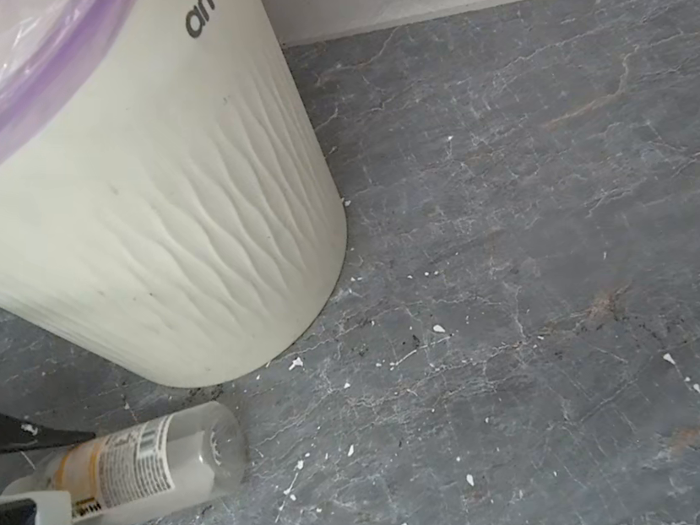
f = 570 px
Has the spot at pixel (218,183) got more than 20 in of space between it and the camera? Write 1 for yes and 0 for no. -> 0
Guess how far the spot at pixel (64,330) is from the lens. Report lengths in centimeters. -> The spot at pixel (64,330) sits about 36.5 cm away.
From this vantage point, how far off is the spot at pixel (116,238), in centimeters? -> That's 30.5 cm.
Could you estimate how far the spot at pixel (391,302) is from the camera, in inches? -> The spot at pixel (391,302) sits about 17.4 in away.
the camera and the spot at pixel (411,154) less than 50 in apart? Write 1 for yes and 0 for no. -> 1
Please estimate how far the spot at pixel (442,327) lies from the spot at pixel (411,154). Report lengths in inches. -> Around 6.6 in.
